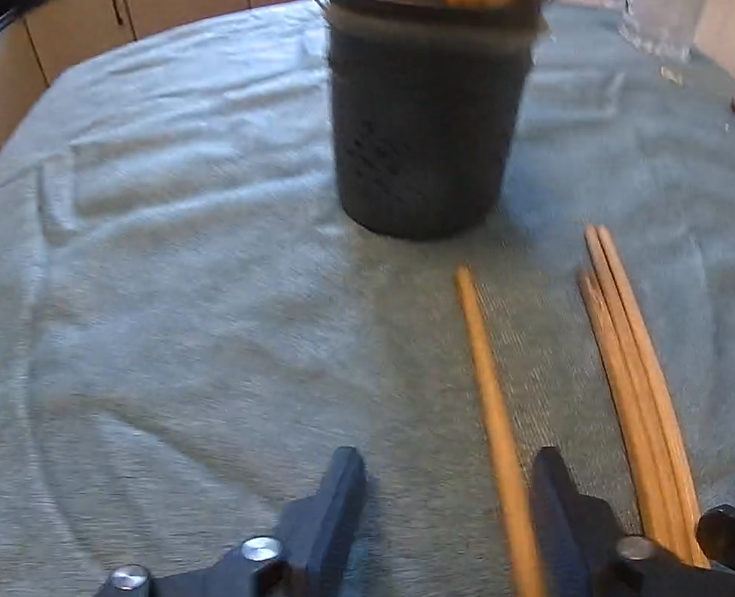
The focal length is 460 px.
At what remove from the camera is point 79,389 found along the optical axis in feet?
0.509

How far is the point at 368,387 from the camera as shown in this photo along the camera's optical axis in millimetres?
149

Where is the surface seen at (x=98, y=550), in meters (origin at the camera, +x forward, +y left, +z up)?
(0.118, 0.094, -0.078)

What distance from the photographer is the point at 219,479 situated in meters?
0.133

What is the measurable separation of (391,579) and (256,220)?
0.504 feet

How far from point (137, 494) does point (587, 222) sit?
0.211 m

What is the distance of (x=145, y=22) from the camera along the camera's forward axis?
43.25 inches

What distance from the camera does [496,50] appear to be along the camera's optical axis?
4.82 inches

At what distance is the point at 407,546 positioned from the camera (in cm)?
11.7

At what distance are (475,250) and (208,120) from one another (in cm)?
19.0

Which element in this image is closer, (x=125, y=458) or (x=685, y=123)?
(x=125, y=458)

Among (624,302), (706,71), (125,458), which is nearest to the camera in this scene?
(125,458)

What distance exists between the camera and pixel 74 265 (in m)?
0.197

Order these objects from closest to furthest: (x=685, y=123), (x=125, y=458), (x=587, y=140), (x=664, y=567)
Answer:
(x=664, y=567)
(x=125, y=458)
(x=587, y=140)
(x=685, y=123)

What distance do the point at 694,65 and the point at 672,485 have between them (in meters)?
0.431

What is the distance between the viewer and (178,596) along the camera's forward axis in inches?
2.63

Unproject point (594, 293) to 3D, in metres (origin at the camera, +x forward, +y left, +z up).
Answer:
(0.164, -0.087, 0.003)

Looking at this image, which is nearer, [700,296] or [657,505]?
[657,505]

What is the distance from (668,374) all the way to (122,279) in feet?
0.747

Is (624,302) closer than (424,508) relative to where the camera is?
No

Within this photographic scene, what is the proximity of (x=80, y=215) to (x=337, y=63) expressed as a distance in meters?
0.170

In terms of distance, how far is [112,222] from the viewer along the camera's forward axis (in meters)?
0.213

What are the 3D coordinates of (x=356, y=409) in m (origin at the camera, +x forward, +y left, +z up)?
(0.145, 0.004, -0.035)
